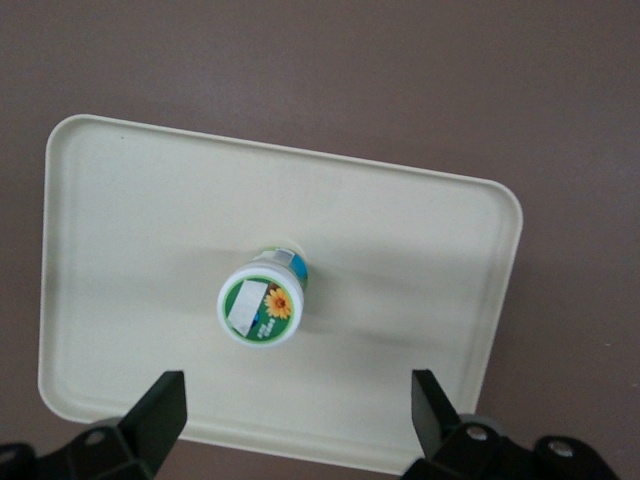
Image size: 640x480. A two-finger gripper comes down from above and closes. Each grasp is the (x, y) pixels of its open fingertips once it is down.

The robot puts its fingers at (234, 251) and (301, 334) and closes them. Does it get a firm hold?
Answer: Yes

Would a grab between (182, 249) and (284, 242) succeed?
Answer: No

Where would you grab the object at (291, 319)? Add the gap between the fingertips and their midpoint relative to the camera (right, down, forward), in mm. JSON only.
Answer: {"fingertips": [[219, 268], [314, 320]], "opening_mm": 76, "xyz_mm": [-41, 39, 274]}

